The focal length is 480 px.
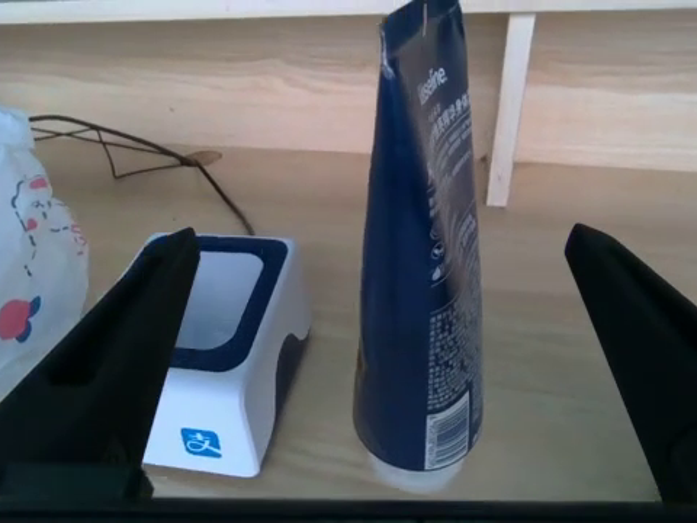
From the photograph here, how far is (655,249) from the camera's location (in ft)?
1.214

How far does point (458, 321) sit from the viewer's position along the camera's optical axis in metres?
0.150

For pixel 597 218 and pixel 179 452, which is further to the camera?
pixel 597 218

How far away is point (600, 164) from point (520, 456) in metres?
0.342

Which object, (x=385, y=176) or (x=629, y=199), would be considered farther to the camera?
(x=629, y=199)

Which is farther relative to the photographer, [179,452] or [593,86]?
[593,86]

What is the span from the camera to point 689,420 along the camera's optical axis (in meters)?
0.079

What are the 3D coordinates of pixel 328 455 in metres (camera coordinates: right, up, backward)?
(-0.010, -0.096, -0.238)

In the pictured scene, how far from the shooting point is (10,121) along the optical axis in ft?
1.093

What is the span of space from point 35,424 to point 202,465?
0.577ft

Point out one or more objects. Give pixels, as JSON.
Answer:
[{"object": "black cable", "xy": [137, 146]}]

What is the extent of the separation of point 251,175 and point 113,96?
20.4 centimetres

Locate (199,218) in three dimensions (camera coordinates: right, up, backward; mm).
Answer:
(-140, 41, -451)

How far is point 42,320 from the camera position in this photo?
289 mm

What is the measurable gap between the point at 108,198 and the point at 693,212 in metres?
0.554

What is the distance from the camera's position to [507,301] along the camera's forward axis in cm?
33.1

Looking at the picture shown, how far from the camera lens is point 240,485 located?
8.95 inches

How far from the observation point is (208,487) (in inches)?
8.96
